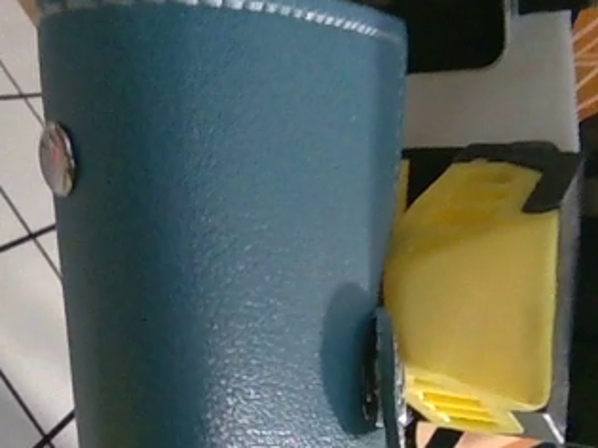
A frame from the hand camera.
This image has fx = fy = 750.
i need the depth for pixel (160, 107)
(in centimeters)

6.9 centimeters

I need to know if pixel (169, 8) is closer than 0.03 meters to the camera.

no

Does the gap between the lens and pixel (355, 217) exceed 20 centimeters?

no

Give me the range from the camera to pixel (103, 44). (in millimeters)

68 millimeters

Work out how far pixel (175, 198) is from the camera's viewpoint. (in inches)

2.8 inches

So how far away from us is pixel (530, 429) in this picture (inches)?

5.8 inches

